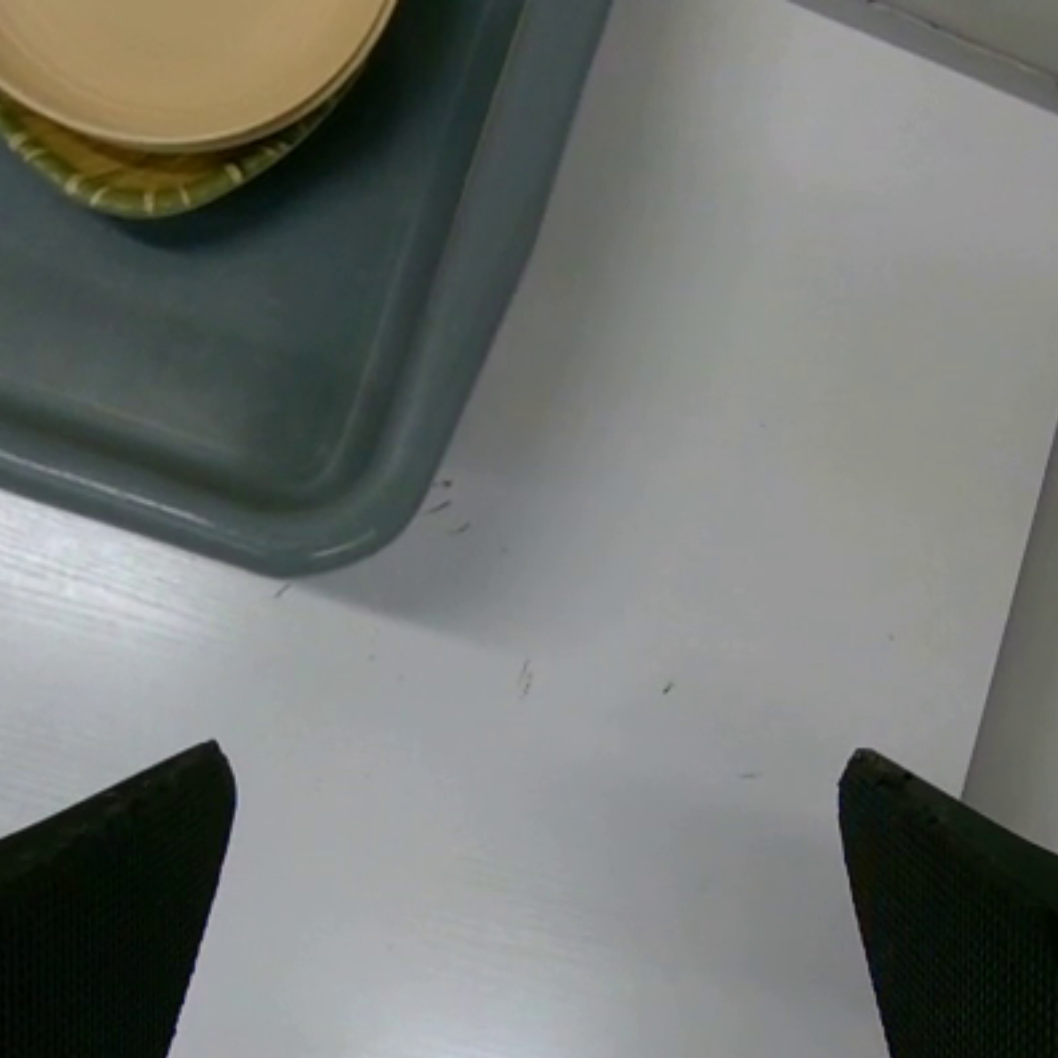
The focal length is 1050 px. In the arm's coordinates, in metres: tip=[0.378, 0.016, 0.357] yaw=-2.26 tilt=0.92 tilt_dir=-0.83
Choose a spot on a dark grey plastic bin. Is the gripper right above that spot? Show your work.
Dark grey plastic bin: at (233, 380)
Going straight down, the gripper lands at: (434, 701)
Offset right in the image ≈ -0.089 m
Offset up in the image ≈ 0.143 m
Image right, in the arm's axes = (cos(yaw), sin(yaw)) = (cos(-2.26), sin(-2.26)) = (-0.636, -0.772)
Image up, in the arm's axes = (-sin(yaw), cos(yaw)) = (0.772, -0.636)
Move = offset right · image right + offset up · image up = -0.089 · (-0.636, -0.772) + 0.143 · (0.772, -0.636) = (0.167, -0.022) m
New position = tip + move = (0.378, 0.016) + (0.167, -0.022) = (0.545, -0.006) m
Distance to move = √(0.167² + (-0.022)²) = 0.168 m
Lined up (within 0.02 m)? 0.168 ≥ 0.02, so no
